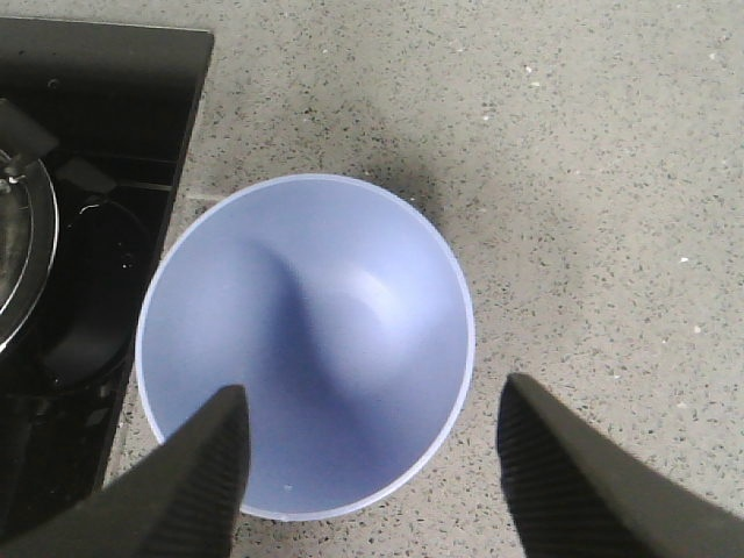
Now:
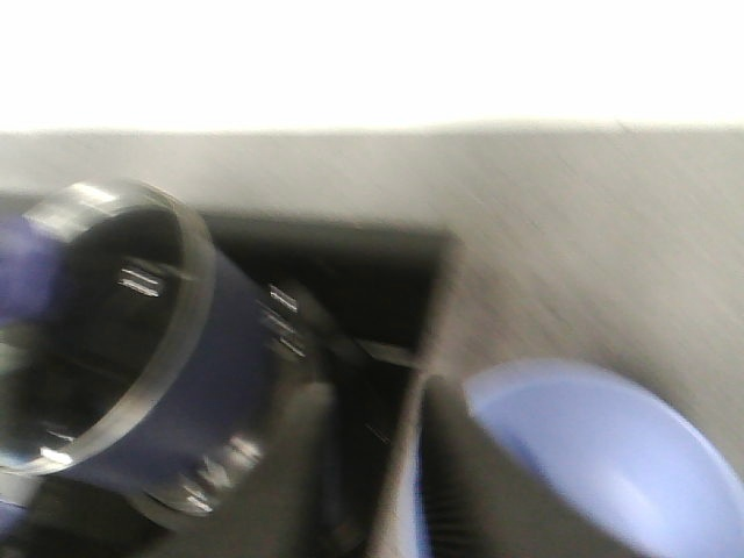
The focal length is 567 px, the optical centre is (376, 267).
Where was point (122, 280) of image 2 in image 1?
out of view
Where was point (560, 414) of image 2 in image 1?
[311, 221]
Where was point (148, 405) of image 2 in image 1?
out of view
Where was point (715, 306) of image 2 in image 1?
[467, 104]
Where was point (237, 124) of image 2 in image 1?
out of view
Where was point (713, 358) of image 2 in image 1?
[461, 156]
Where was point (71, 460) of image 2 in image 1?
out of view
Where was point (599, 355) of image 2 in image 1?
[359, 161]
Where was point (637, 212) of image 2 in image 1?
[400, 3]
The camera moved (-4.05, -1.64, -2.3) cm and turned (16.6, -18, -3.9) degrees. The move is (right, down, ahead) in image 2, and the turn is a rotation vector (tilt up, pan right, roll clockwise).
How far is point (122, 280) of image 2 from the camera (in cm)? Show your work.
Match in image 1: out of view, so can't triangulate
Depth ≈ 33.6 cm
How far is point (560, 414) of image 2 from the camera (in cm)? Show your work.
Match in image 1: (311, 221)
Lens distortion: small
With the camera's turn undone = (311, 221) rotated by (-16.6, 18, 3.9) degrees = (490, 391)
Disparity in x = 490 − 560 = -70 px
Pixels from centre = 490 − 376 = 114 px
Depth = (focal length × move right − pixels from centre × move ahead) ÷ disparity = (567 × (-4.05) − 114 × (-2.3)) ÷ (-70) = (-2296.35 − (-262.2)) ÷ (-70) = -2034.15 ÷ (-70) = 29.1 cm
